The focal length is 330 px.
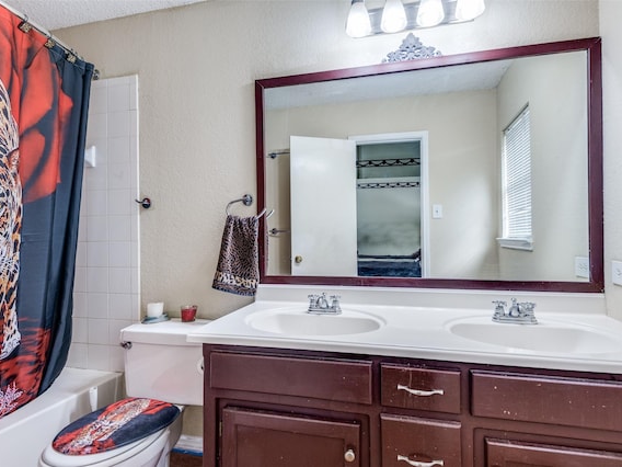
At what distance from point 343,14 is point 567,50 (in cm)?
96

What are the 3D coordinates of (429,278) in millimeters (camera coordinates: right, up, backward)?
(524, -199, -1434)

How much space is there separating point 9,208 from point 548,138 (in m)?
2.21

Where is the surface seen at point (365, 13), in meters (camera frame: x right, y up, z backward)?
(0.24, 0.96, -1.44)

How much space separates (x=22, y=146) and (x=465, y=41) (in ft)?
6.40

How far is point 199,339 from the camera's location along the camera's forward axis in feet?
3.69

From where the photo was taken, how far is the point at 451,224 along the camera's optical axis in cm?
142

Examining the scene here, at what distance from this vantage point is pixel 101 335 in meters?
1.86

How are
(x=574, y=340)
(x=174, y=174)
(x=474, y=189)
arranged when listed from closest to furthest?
(x=574, y=340) < (x=474, y=189) < (x=174, y=174)

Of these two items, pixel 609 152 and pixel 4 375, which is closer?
pixel 609 152

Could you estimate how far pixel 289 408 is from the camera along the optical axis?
3.44 ft

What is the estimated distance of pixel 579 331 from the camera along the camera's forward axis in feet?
3.71

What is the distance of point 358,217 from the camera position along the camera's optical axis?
5.02 feet

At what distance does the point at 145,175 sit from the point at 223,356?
1170mm

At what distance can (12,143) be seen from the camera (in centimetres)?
141

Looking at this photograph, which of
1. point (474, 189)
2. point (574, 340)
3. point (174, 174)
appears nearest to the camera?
point (574, 340)

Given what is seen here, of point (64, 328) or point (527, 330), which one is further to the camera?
point (64, 328)

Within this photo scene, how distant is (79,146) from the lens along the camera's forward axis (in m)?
1.71

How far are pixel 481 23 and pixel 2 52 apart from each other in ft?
6.46

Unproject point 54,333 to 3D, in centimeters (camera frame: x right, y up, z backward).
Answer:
(-121, -48, -163)

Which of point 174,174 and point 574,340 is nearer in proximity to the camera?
point 574,340

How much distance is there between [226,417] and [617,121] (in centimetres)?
172

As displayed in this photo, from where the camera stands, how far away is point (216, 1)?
171 centimetres
